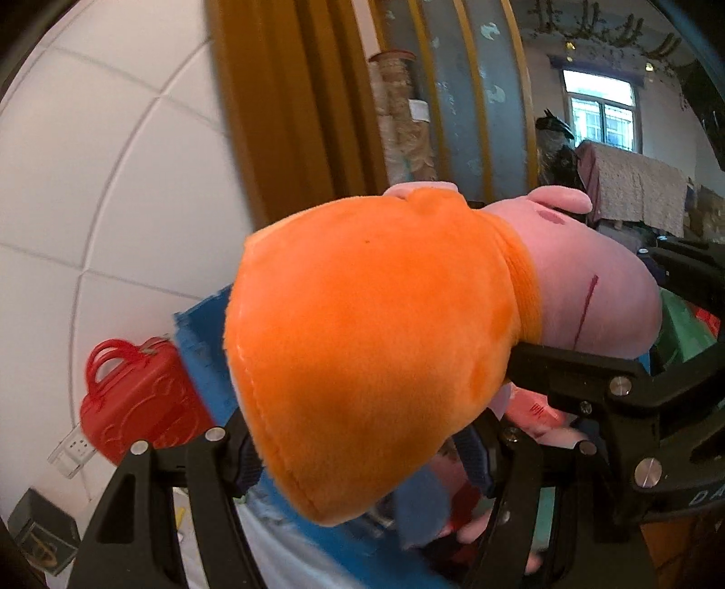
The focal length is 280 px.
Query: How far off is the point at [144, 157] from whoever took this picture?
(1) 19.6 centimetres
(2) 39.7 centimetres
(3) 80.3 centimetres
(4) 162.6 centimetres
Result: 2
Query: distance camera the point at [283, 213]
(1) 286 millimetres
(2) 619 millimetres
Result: 2
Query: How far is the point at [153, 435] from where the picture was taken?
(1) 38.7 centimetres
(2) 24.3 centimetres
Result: 1
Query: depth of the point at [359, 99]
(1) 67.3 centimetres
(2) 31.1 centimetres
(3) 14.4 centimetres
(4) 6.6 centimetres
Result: 1
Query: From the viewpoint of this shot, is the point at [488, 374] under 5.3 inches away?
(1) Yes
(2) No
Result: 1
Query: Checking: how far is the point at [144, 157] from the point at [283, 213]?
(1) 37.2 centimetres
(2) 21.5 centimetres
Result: 1
